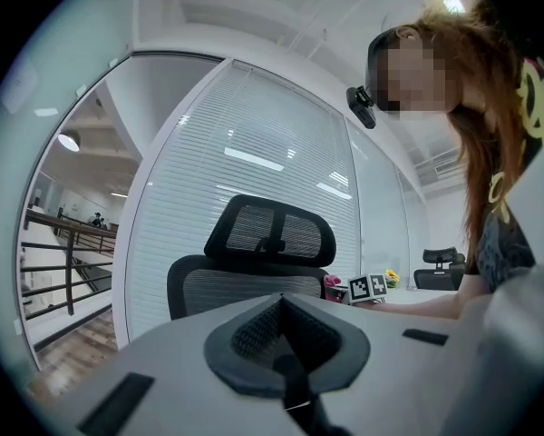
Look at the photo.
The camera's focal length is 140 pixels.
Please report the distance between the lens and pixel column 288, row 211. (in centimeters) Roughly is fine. 38cm.
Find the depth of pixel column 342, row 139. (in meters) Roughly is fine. 0.90m.
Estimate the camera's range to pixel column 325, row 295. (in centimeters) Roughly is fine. 44cm.
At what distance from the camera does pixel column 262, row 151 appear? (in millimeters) 590mm.
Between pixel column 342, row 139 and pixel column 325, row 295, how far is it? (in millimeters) 1070mm.
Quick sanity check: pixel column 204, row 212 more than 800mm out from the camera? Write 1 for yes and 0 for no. 0
